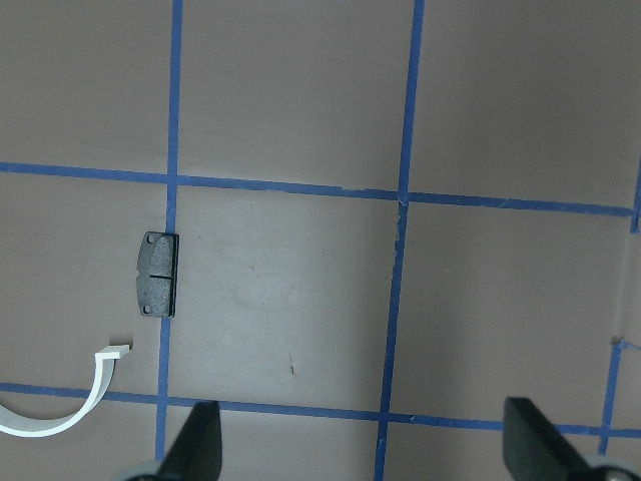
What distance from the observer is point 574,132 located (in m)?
0.475

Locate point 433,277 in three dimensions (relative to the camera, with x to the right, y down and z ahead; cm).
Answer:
(11.6, 3.7, 49.1)

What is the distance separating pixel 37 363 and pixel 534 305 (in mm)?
539

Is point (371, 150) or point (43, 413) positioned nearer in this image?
point (371, 150)

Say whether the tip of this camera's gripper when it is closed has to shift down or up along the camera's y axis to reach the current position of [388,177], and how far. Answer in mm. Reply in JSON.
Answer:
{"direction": "up", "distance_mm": 124}

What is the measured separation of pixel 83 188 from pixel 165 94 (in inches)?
5.16

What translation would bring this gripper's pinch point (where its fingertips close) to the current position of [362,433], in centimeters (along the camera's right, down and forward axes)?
(3.0, 15.2, 34.8)

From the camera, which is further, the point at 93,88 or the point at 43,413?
the point at 43,413

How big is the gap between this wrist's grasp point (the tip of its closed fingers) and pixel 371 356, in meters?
0.348

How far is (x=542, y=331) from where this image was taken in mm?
495

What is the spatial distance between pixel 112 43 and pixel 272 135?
18.6 centimetres

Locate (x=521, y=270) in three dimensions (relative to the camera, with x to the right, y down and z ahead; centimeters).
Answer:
(20.9, 2.9, 48.9)

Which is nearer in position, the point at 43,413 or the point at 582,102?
the point at 582,102

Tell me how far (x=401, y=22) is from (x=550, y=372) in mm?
398

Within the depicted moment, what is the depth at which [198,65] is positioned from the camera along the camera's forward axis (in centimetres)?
47.2

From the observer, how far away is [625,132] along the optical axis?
18.67 inches

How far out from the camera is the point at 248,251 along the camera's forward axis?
0.490 meters

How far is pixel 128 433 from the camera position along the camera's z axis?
51.2 cm

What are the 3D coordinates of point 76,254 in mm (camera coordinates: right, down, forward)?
(-262, 12, 493)

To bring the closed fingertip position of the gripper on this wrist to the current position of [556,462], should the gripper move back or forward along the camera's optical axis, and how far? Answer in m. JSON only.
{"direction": "back", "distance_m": 0.049}

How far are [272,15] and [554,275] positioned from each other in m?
0.395

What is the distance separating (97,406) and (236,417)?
15.3cm

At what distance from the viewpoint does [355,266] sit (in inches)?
19.31

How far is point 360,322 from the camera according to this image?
0.496m

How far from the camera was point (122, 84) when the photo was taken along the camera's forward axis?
47.4 centimetres
